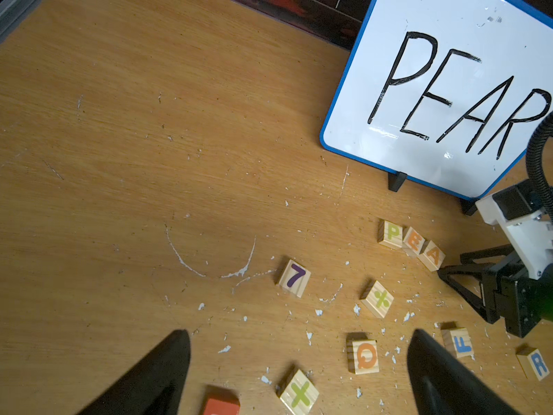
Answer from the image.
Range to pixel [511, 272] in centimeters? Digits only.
23.9
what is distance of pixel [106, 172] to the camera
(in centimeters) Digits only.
26.6
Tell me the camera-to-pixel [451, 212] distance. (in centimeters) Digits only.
38.2
